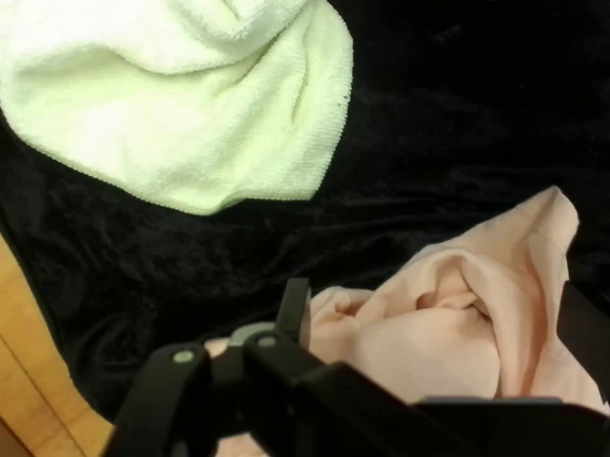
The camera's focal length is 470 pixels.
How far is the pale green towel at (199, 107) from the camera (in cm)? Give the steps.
Actual size ≈ 18.7 cm
Edges: (0, 107), (347, 107)
Apparent size = 347 − 0 = 347 px
Depth = focal length × actual size / apparent size = 470 × 18.7 / 347 = 25.3 cm
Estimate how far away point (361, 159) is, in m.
0.26
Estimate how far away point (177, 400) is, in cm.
9.1
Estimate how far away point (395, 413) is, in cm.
8.3
